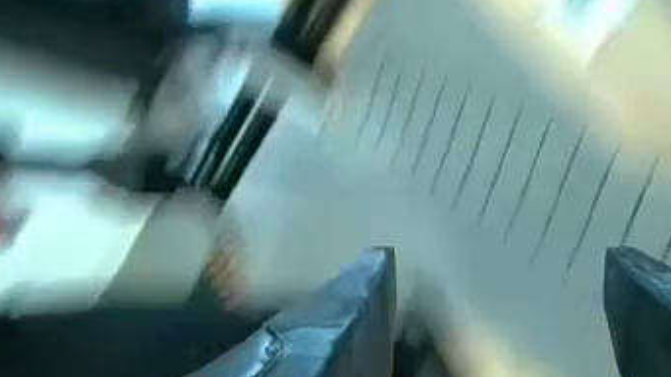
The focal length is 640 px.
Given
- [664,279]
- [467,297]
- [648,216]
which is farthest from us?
[467,297]

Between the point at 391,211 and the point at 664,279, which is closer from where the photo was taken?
the point at 664,279

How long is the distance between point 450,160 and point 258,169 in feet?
1.17

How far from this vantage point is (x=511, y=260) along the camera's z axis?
19.96 inches

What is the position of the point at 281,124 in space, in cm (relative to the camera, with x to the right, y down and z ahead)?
(-6.4, -8.0, 82.3)

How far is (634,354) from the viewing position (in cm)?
9.1

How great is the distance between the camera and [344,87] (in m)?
0.72

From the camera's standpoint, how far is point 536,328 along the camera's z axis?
48.2 cm

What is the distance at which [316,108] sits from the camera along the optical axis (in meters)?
0.77

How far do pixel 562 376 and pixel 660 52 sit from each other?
24.7 cm

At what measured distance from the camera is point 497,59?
0.53 m

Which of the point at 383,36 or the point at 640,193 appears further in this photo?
the point at 383,36

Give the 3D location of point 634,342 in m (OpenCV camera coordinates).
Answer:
(0.045, 0.023, 0.090)

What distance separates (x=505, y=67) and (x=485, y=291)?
0.19 m

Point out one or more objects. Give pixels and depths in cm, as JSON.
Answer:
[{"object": "grey slotted sheet", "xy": [593, 181], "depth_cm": 44.8}]

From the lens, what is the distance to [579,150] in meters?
0.46

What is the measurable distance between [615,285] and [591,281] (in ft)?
1.24

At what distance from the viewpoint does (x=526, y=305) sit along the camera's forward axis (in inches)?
19.33
